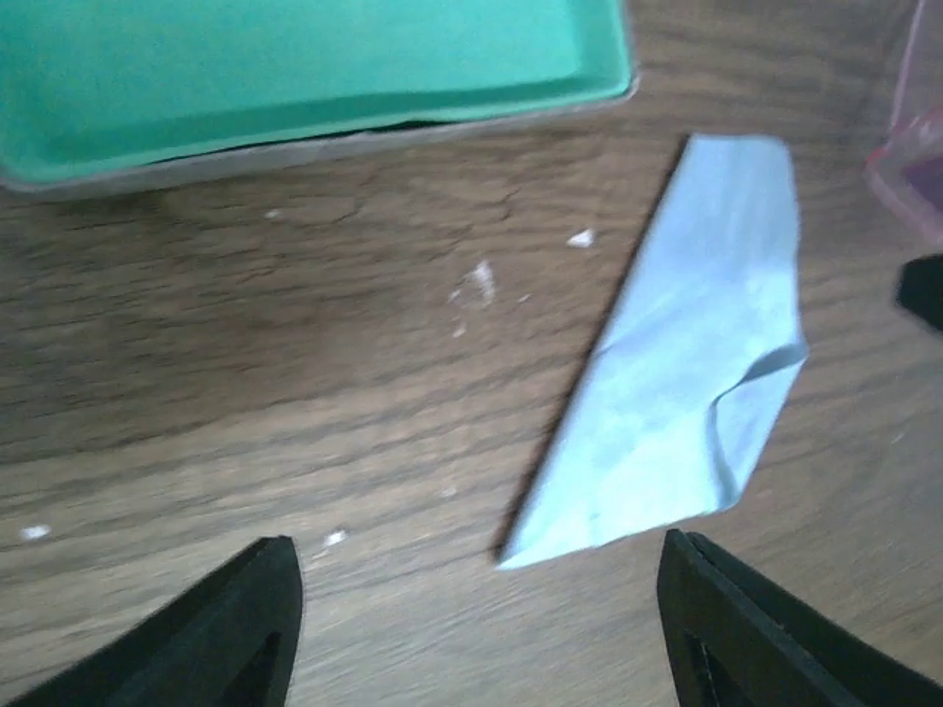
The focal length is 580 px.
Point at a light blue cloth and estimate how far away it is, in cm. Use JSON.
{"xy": [699, 354], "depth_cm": 20.7}
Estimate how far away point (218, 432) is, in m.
0.145
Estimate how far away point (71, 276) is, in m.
0.131
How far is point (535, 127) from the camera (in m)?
0.176
